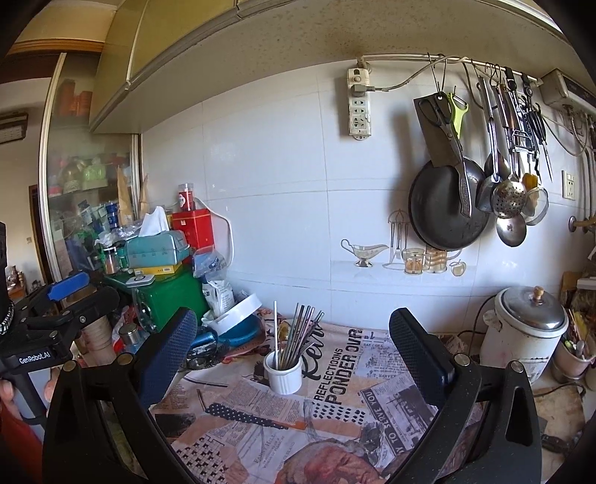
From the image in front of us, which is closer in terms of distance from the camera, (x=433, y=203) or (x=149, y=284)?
(x=433, y=203)

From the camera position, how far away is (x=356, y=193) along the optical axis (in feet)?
1.897

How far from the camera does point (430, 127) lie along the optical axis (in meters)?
0.397

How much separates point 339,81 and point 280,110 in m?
0.192

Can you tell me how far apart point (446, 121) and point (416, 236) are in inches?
11.92

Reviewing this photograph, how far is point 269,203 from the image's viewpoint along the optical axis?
68.6cm

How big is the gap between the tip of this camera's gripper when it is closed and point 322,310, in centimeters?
61.1

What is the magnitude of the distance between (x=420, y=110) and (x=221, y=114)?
61.4 centimetres

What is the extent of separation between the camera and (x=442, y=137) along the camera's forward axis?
385mm

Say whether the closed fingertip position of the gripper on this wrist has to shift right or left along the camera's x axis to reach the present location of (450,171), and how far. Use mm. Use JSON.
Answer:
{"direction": "right", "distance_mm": 344}

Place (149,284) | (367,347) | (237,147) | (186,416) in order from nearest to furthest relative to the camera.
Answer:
(186,416) → (149,284) → (367,347) → (237,147)

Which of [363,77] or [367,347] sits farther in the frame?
[367,347]

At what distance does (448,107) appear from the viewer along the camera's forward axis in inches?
13.85

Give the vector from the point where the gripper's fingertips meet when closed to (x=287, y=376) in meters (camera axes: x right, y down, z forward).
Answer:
(-0.010, 0.258, 0.332)

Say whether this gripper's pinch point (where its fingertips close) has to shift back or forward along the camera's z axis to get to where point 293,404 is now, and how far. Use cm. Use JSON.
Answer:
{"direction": "forward", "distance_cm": 32.2}

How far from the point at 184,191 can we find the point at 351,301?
663 millimetres

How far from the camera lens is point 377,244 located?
0.590 metres

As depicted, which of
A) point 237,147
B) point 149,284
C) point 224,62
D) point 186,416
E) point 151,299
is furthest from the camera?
point 237,147

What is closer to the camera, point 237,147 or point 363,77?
point 363,77

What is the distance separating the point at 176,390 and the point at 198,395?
0.229ft

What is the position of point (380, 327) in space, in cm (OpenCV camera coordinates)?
(27.3, 25.2, 64.4)

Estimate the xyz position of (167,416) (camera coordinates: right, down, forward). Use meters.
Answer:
(-0.305, 0.416, 0.385)

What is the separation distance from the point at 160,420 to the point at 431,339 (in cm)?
60.8

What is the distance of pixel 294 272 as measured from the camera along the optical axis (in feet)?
2.342

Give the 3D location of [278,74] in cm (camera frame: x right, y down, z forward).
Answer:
(-4.2, -52.2, 56.0)

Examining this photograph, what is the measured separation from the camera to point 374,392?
0.455m

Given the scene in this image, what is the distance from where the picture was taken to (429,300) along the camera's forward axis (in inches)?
22.20
